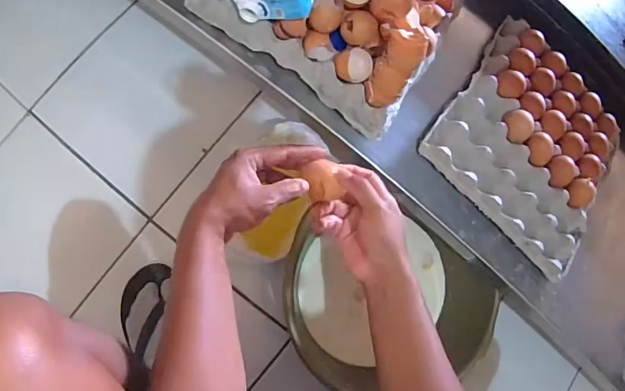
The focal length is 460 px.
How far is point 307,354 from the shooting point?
0.610 m

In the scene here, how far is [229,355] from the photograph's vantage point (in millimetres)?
400

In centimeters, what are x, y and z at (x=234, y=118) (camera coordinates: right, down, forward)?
(-13.3, -13.2, 77.6)

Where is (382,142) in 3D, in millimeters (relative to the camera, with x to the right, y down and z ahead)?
(93, -69, 602)

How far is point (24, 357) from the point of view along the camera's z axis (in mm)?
252

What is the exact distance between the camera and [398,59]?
0.515 m

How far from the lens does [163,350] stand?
1.239ft

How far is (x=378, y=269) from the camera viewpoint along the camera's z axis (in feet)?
1.562

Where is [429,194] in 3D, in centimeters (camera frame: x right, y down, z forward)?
(16.1, -0.1, 61.7)

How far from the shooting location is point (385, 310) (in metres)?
0.464

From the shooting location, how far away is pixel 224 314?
417 mm

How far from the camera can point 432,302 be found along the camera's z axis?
78.2 cm
